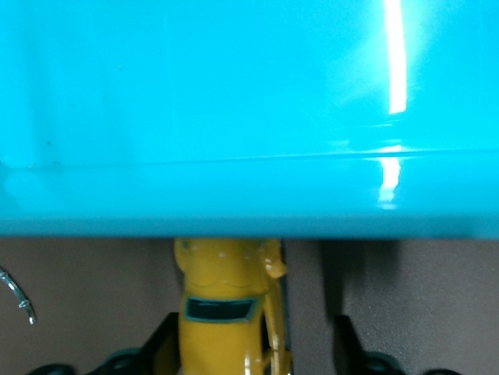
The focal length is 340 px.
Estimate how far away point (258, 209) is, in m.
0.100
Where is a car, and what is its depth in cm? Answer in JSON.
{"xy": [235, 353], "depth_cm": 12.9}
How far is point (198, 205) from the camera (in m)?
0.107
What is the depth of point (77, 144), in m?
0.172
